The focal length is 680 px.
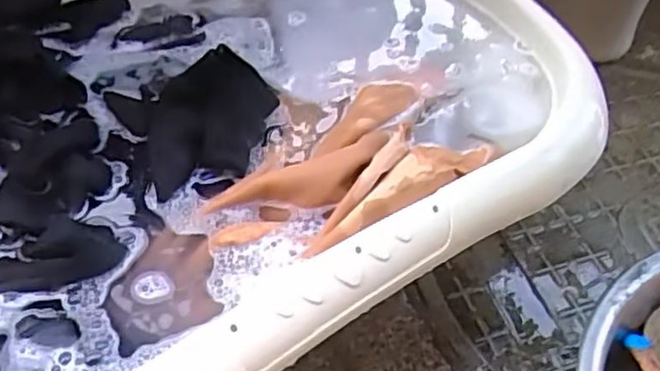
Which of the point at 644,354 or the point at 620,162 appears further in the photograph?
the point at 620,162

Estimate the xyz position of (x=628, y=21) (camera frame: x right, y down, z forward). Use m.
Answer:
(0.464, -0.254, 1.049)

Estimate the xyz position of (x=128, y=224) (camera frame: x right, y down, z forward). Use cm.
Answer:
(-16.4, 3.2, 55.0)

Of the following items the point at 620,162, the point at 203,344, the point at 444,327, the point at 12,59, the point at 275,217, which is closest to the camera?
the point at 203,344

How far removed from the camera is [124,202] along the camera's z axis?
0.56 meters

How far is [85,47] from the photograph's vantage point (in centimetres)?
69.3

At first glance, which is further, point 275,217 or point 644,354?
point 644,354

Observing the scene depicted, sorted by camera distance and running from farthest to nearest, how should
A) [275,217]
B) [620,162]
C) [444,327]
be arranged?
[620,162] > [444,327] > [275,217]

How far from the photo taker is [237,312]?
49.1 cm

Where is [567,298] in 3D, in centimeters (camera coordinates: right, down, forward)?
(28.1, 13.3, 79.8)

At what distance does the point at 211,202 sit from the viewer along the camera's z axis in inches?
22.30

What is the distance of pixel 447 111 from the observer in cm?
66.7

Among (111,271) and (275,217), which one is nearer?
(111,271)

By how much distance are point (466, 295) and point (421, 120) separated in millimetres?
247

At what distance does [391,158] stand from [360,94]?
0.337ft

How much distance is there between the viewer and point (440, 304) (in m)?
0.78

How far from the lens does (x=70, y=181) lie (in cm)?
56.4

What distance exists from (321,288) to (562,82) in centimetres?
36.6

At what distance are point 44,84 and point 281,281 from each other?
0.30 metres

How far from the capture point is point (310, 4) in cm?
76.9

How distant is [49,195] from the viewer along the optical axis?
55.7 cm

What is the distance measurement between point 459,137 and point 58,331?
383mm

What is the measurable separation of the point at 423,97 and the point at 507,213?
14.7cm
